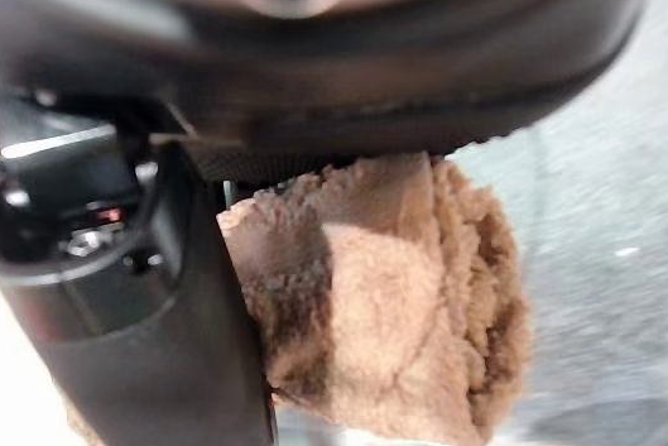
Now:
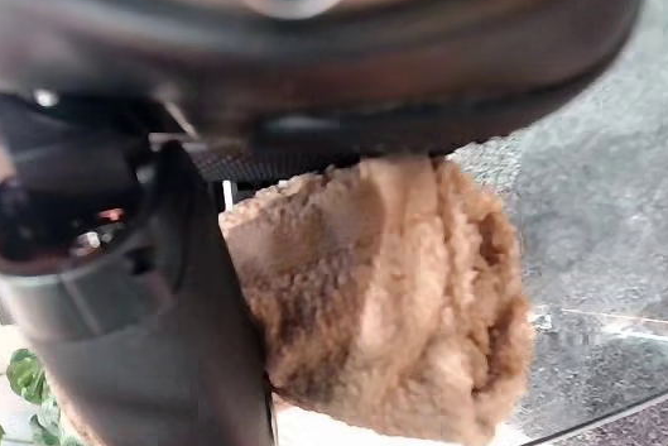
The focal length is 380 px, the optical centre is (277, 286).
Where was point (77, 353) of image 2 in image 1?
on the gripper
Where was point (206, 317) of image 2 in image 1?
on the gripper
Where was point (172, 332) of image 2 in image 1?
on the gripper
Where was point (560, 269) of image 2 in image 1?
hidden
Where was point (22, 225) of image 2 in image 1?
on the gripper
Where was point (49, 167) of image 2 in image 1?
on the gripper
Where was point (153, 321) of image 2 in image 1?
on the gripper
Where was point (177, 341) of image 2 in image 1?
on the gripper
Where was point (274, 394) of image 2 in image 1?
on the gripper
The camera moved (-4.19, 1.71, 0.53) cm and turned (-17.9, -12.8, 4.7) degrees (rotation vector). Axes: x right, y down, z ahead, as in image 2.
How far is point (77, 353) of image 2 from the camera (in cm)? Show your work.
In image 1: it moves with the camera, so can't triangulate
Depth ≈ 6.1 cm
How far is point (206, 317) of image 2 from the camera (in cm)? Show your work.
In image 1: it moves with the camera, so can't triangulate
Depth ≈ 6.7 cm
